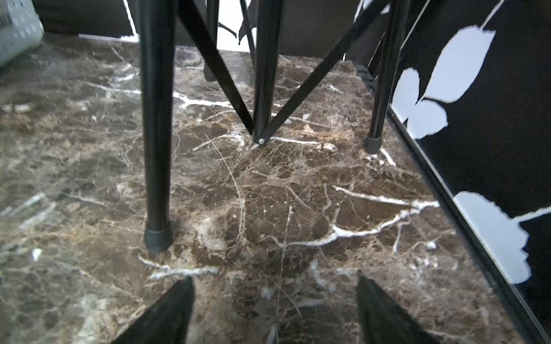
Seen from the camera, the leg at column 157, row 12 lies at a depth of 7.4 centimetres.
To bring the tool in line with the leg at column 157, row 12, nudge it left.
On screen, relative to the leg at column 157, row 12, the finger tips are lower.
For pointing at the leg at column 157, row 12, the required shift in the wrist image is up.
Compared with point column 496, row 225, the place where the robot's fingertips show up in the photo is lower.
